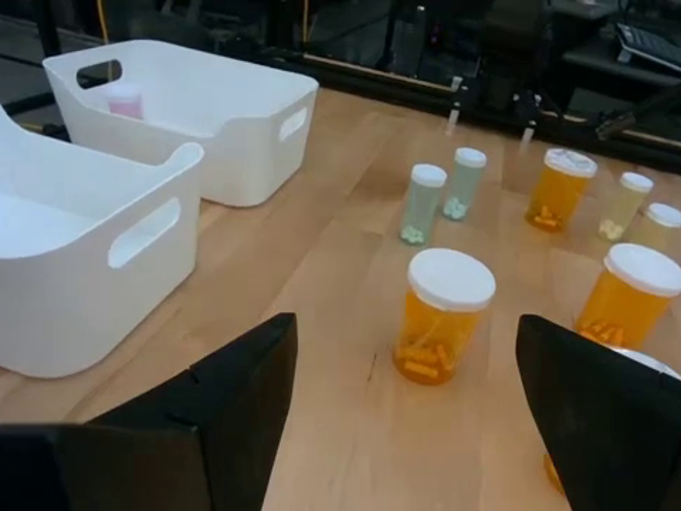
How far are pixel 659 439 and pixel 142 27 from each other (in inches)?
110.66

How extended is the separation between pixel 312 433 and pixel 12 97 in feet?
7.774

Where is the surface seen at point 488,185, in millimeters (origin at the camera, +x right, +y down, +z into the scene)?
(166, -79, 508)

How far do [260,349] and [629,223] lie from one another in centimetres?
46.1

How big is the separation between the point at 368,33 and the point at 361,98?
209.8 cm

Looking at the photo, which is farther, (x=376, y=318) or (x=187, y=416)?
(x=376, y=318)

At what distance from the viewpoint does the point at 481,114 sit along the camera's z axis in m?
0.654

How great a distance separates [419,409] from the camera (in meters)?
0.249

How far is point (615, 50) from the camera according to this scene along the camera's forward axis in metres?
0.872

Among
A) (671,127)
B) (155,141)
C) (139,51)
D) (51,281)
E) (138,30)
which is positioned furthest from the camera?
(138,30)

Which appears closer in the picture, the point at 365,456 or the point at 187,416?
the point at 187,416

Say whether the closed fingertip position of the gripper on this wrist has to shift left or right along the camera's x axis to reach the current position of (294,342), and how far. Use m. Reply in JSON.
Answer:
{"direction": "left", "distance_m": 0.026}

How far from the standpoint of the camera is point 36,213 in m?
0.342

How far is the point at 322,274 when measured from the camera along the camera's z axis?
33.7 cm

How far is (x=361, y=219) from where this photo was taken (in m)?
0.408

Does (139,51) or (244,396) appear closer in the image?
(244,396)

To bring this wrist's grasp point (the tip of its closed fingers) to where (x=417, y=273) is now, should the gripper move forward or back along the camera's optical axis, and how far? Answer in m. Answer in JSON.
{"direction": "forward", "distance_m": 0.127}

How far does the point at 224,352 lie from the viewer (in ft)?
0.278

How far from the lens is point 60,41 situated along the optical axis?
271.2 cm

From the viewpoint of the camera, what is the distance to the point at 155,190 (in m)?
0.236

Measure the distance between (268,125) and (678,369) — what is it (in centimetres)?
33.8

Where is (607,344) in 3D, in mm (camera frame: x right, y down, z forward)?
(179, 59, 296)

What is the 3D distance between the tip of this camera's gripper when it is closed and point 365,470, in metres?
0.135

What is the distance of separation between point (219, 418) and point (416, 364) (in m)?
0.206

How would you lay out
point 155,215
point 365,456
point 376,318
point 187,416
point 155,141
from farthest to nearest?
point 155,141 → point 376,318 → point 155,215 → point 365,456 → point 187,416

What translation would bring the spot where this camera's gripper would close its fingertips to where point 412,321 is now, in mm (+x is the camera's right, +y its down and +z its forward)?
(23, 16, 141)

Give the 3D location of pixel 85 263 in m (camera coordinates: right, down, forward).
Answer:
(-0.111, 0.003, 0.205)
